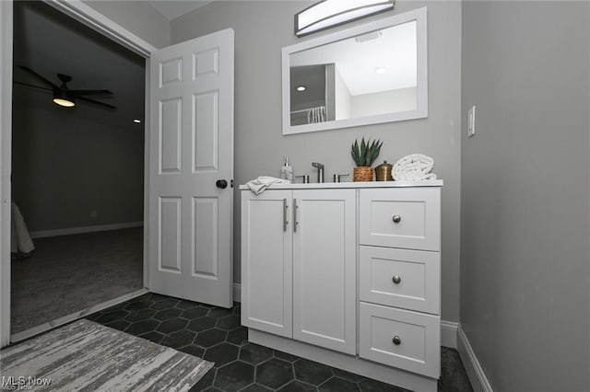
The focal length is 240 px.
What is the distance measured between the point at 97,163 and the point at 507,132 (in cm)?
692

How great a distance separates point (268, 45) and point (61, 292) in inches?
103

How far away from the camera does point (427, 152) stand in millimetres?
1390

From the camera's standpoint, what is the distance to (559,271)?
57cm

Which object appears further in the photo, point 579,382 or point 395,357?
point 395,357

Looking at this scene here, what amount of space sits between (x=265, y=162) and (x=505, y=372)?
5.42ft

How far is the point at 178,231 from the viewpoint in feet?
6.40

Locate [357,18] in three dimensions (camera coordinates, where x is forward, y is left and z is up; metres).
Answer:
(1.54, -0.40, 1.15)

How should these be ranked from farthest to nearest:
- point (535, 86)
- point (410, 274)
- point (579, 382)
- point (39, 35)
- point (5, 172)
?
point (39, 35)
point (5, 172)
point (410, 274)
point (535, 86)
point (579, 382)

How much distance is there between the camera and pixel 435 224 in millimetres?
978

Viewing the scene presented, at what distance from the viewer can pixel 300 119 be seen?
1.72 metres

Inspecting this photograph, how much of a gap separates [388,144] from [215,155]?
4.08 ft

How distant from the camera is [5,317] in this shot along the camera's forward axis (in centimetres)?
130

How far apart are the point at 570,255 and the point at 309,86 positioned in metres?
1.57

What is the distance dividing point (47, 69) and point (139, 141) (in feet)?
10.3

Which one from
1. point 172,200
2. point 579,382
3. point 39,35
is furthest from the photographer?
point 39,35

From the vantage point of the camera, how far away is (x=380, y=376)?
1.09 metres

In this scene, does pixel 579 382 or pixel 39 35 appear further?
pixel 39 35

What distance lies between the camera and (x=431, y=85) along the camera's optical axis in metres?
1.39

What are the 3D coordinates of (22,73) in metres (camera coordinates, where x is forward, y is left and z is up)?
(3.24, 3.72, 1.68)

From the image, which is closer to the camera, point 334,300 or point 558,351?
point 558,351

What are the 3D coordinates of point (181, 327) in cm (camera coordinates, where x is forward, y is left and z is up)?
(152, 73, -84)

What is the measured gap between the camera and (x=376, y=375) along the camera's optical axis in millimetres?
1093
